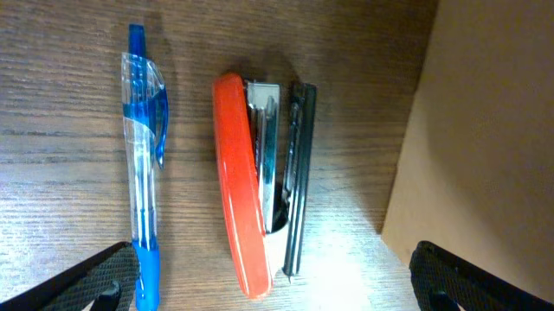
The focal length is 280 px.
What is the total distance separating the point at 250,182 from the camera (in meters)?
0.115

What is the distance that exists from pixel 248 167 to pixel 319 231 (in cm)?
6.9

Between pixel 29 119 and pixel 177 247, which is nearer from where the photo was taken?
pixel 29 119

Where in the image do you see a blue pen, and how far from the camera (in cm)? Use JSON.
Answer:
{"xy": [142, 199], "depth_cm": 11.9}

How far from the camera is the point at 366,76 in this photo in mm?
134

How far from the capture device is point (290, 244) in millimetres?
133

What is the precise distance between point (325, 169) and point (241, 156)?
0.174 feet

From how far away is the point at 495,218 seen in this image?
102mm

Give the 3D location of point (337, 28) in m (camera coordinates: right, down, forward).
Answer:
(0.026, -0.056, 0.123)

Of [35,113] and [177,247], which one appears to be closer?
[35,113]

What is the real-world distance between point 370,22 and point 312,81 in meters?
0.037

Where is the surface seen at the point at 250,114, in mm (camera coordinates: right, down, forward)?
(-11, -16, 109)

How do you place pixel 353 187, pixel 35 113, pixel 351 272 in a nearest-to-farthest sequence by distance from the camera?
pixel 35 113, pixel 353 187, pixel 351 272

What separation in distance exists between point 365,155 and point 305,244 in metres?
0.060

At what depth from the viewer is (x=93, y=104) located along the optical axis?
11.1cm

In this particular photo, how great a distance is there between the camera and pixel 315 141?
5.48 inches

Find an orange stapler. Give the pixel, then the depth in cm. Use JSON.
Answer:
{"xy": [247, 207], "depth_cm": 11.8}

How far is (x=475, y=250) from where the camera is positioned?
0.360 ft

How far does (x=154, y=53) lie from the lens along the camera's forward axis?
11.0 centimetres

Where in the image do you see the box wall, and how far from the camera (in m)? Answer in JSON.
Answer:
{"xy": [485, 148], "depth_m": 0.106}
